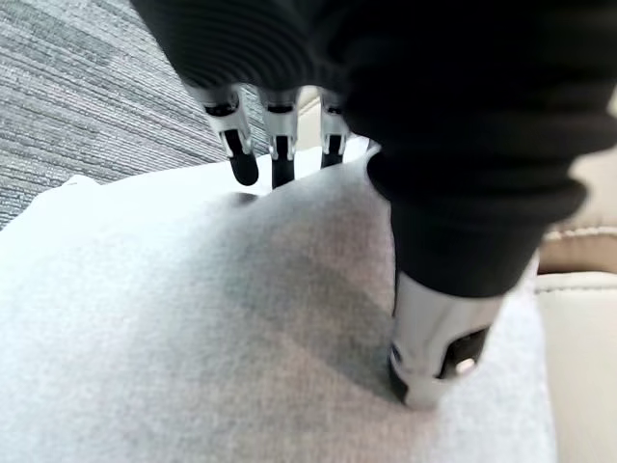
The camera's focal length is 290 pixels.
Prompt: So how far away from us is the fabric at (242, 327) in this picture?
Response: 8.5cm or so.

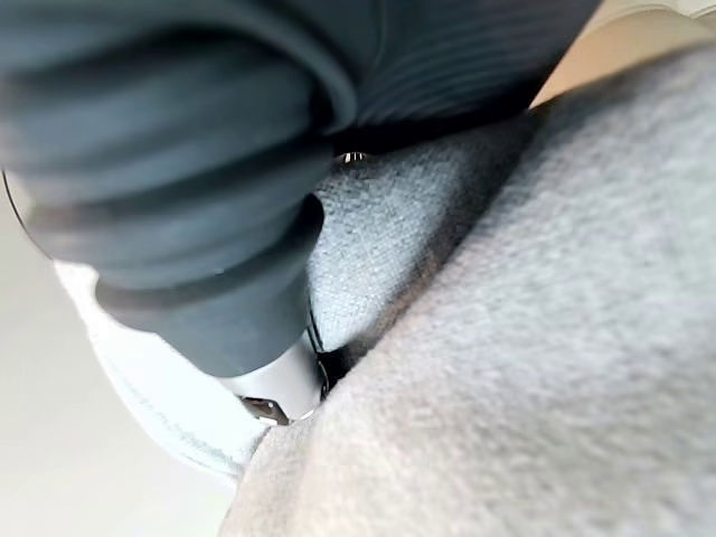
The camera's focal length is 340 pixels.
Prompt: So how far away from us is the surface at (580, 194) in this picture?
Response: 6.1cm or so.

